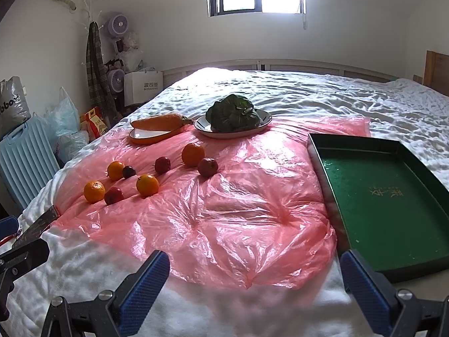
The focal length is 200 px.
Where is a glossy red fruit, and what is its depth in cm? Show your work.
Position in the image: (208, 166)
Endpoints: (197, 167), (218, 167)
Size in the image = 218 - 197 = 21 px
True size ≈ 3.4 cm
Distance from the camera = focal length × true size / size in the image = 200 × 3.4 / 21 = 32.4 cm
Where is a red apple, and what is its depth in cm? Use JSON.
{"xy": [162, 164], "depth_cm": 33.9}
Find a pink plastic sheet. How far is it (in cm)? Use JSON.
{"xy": [254, 223], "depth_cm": 23.3}
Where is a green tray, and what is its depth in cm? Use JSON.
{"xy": [389, 209], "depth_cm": 24.5}
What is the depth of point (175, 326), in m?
0.130
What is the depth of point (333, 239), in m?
0.200
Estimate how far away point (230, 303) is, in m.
0.156
